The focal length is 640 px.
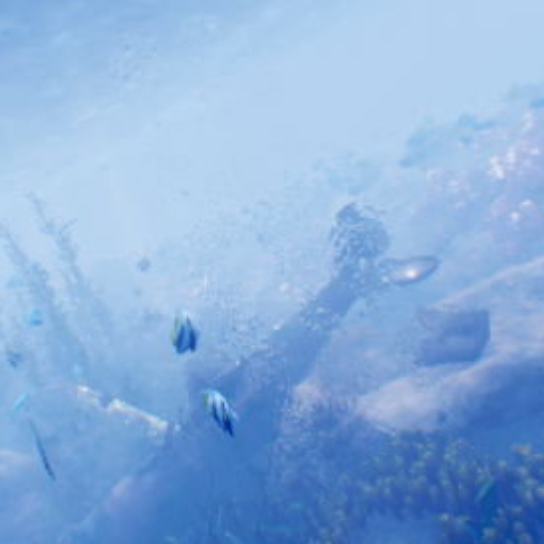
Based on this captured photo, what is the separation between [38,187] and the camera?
60704 mm

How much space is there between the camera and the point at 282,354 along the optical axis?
1400cm

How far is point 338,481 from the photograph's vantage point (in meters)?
10.7

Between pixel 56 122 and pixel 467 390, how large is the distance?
3118 cm

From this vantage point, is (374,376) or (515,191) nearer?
(374,376)

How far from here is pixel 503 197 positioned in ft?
75.6

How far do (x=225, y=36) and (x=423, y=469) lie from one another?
30.9 meters

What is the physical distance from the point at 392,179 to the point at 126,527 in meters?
22.9

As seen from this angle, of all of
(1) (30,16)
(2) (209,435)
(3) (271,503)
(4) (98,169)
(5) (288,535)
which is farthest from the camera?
(4) (98,169)

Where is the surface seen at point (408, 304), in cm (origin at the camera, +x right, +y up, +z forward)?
(470, -101, 2326)

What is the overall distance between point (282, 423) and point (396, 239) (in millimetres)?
17243

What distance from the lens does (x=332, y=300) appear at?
49.7ft

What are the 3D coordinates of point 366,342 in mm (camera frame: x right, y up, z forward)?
(2038, -1482, 14716)

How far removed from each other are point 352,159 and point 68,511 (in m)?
28.1

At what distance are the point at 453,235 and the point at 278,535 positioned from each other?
17223 mm

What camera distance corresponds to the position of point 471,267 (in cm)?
2160

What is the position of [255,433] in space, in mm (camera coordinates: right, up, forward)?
(-409, -3187, 13321)

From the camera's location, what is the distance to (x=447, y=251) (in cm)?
2411

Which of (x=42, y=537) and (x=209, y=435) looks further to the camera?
(x=42, y=537)

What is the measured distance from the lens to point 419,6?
70.1 meters

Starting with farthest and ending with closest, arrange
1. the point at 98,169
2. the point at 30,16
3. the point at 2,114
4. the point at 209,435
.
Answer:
the point at 98,169, the point at 2,114, the point at 30,16, the point at 209,435

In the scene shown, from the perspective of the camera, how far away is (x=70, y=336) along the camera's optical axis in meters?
18.9

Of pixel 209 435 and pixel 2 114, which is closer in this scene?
pixel 209 435
